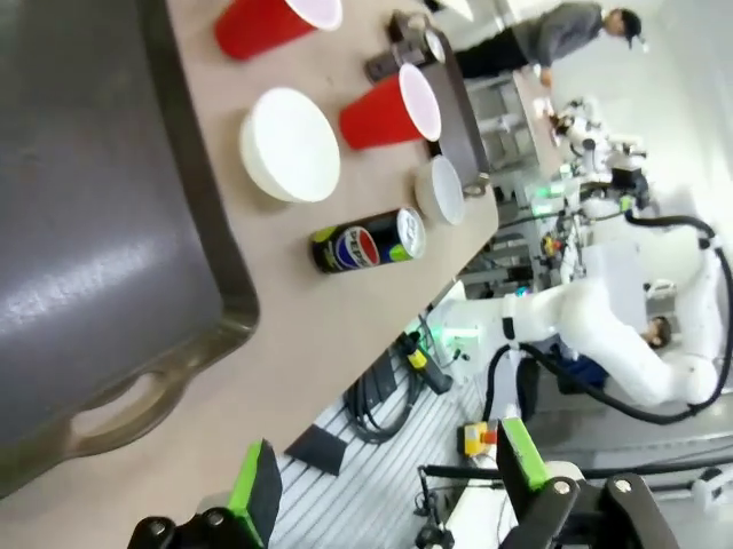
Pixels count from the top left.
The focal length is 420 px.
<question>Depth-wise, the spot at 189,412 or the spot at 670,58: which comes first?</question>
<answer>the spot at 189,412</answer>
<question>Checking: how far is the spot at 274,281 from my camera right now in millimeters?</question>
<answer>392mm</answer>
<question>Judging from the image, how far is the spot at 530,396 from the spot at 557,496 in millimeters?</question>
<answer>2227mm</answer>
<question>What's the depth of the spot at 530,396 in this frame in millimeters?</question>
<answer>2065mm</answer>
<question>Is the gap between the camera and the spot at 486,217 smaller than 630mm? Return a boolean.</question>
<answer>false</answer>
